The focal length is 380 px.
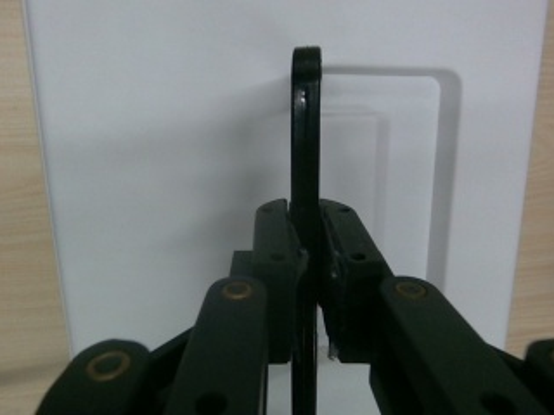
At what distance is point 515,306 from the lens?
0.348 meters

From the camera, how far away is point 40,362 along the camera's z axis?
273 millimetres

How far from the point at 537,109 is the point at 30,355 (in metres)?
0.439

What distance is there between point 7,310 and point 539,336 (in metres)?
0.456

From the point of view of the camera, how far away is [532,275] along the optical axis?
1.132 feet

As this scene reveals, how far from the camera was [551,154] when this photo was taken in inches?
12.64

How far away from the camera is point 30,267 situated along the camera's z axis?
0.257 metres

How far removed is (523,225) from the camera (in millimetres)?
331

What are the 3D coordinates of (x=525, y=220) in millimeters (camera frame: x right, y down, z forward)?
(215, 11, 330)

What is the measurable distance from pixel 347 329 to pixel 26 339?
0.923 ft

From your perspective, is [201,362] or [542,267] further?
[542,267]

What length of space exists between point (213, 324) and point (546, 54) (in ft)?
1.164

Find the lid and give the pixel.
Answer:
(151, 130)

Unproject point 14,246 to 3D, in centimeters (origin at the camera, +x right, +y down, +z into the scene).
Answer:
(-18.1, 2.7, 25.2)

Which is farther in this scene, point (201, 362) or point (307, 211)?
point (307, 211)

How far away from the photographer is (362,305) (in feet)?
0.262

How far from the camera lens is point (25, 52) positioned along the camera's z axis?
0.228 meters
